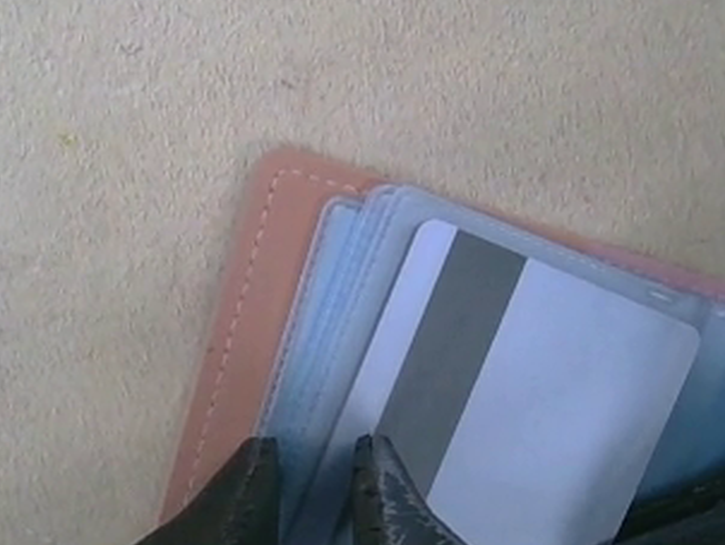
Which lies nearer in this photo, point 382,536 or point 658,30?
point 382,536

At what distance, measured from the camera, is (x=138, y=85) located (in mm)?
146

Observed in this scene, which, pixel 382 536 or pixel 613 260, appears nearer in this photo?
pixel 382 536

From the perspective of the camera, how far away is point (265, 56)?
0.487ft

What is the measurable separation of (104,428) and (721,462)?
10.8 cm

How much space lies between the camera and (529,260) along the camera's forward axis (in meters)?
0.153

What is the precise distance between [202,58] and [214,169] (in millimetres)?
17

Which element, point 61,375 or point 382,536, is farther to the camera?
point 61,375

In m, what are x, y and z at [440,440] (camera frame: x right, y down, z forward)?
(0.013, 0.028, 0.154)

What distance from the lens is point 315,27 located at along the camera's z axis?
0.149m

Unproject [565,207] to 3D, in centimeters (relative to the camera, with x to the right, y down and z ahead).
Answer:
(3.5, -1.1, 16.2)

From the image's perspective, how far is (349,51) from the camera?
0.495ft

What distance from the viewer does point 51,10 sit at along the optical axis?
0.465 ft

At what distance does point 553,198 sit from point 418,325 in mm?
33

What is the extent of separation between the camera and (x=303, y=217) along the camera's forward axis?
15.3 cm

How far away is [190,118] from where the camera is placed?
0.485 feet

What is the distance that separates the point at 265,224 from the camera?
15.2 centimetres

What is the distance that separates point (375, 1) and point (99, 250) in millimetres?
59

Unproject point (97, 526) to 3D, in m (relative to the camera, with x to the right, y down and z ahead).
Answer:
(-0.044, 0.043, 0.155)

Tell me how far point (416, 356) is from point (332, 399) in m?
0.015

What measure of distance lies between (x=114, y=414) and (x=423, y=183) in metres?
0.064
